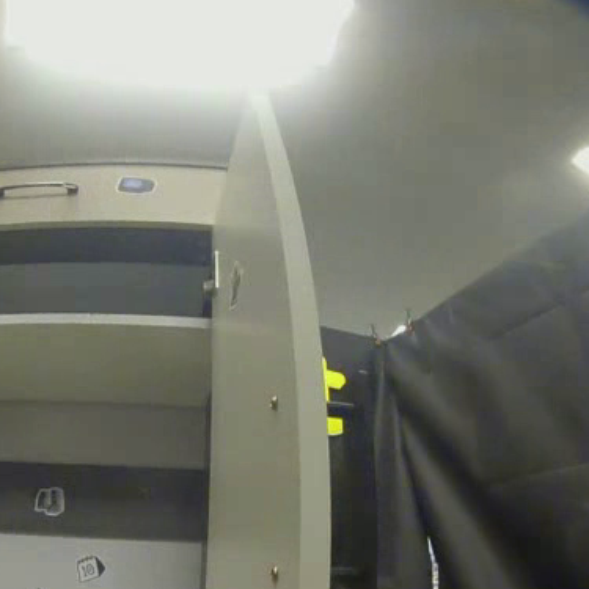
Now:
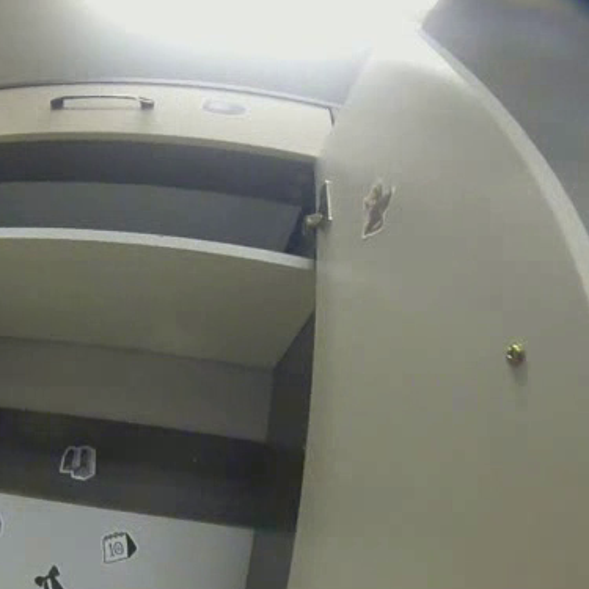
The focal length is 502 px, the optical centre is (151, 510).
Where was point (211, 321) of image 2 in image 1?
[142, 375]
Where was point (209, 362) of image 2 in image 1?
[149, 406]
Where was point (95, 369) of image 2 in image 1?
[54, 421]
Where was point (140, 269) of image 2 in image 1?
[78, 343]
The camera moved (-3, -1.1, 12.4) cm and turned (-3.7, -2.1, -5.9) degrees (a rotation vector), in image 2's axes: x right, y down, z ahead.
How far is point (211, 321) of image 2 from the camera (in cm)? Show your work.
In image 1: (142, 375)
Lens distortion: too large to triangulate
Depth by eye ~ 50.4 cm
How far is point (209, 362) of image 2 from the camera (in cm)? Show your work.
In image 1: (149, 406)
Lens distortion: too large to triangulate
Depth by eye ~ 63.1 cm
